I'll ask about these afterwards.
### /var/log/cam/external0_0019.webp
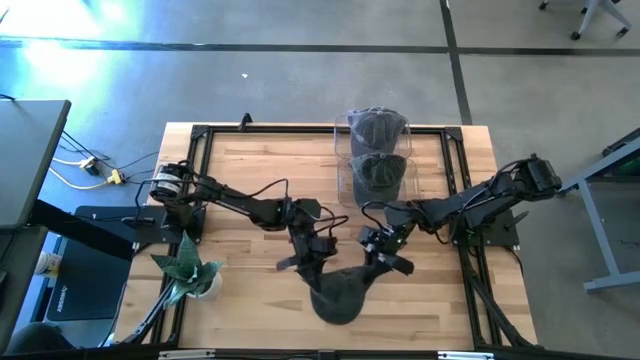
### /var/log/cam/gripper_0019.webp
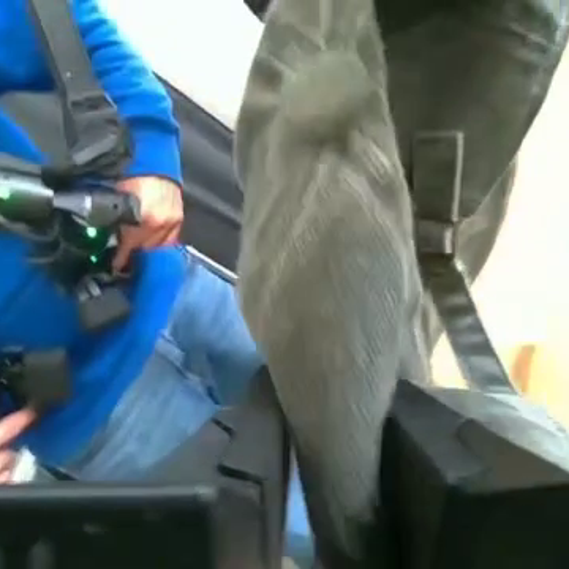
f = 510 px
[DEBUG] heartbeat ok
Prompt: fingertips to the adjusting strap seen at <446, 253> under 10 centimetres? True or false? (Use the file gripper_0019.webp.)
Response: True

